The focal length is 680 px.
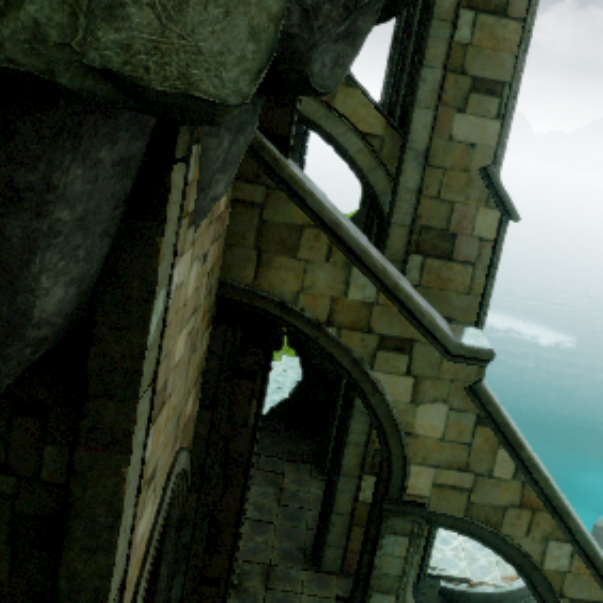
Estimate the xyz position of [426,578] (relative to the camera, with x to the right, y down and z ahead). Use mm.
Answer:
(3213, 6770, 17862)

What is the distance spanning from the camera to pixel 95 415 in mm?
7268

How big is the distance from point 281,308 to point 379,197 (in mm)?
4745

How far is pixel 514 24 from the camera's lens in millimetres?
13386

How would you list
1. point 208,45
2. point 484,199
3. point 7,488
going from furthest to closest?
point 484,199 > point 7,488 > point 208,45

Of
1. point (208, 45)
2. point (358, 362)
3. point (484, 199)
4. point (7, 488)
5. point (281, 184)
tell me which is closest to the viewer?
point (208, 45)

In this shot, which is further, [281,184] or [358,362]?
[358,362]

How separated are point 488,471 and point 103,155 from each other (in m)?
8.61

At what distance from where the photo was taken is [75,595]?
25.8 ft

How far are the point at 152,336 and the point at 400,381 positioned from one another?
529 centimetres

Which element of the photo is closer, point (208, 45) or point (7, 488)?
point (208, 45)

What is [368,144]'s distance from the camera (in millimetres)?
14338

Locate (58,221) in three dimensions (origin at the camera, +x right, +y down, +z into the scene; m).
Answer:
(-2.00, -0.71, 5.92)

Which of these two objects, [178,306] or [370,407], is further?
[370,407]

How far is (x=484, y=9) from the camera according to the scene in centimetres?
1334

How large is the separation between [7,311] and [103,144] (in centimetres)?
165

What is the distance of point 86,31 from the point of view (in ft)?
14.8

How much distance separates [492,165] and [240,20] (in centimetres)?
1027

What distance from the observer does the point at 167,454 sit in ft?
31.0

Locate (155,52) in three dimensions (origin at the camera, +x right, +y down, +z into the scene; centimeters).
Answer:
(-104, -181, 487)

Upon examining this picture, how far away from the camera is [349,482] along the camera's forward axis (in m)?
16.6

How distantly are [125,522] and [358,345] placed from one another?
4671 millimetres

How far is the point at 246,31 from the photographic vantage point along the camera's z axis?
5138mm
